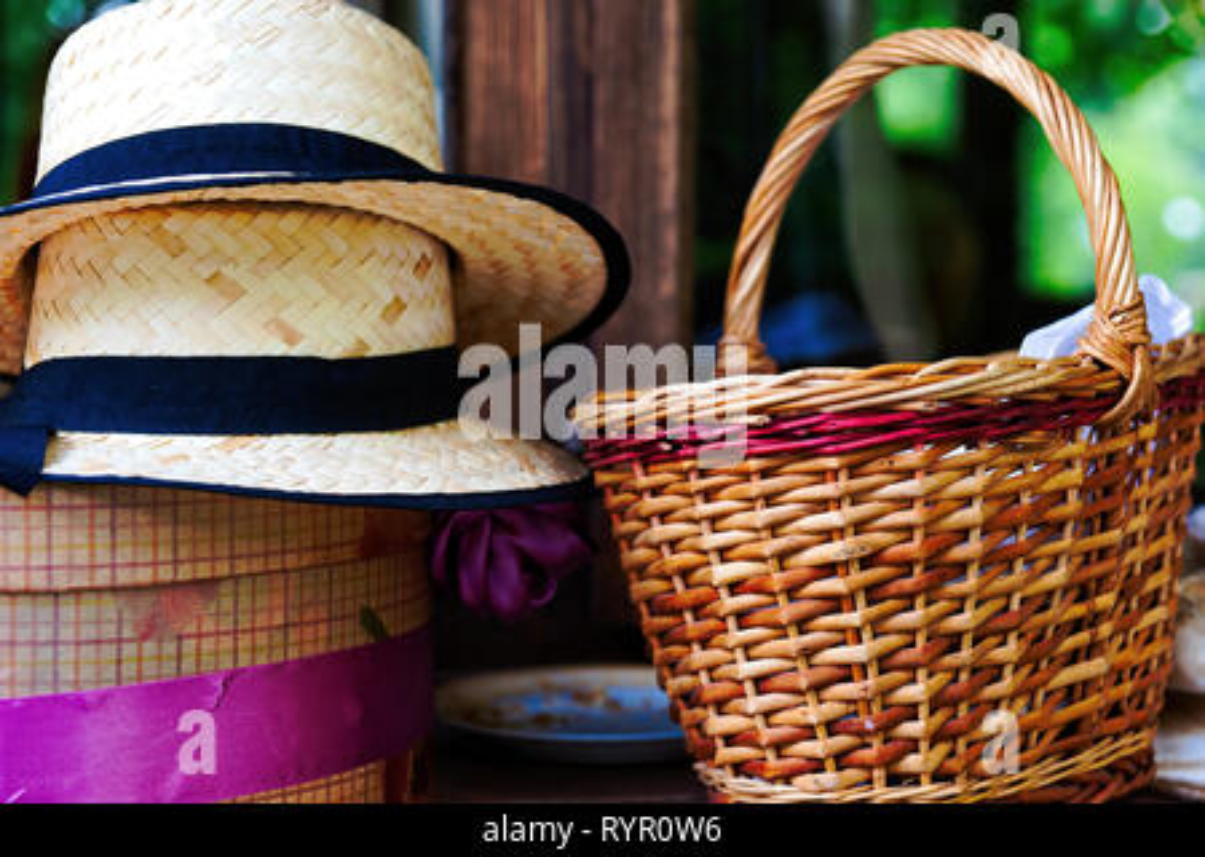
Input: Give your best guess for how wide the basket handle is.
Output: I'd say 16.4 centimeters.
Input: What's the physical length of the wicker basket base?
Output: Around 18.8 centimeters long.
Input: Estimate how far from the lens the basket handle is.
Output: Looks like 67.2 centimeters.
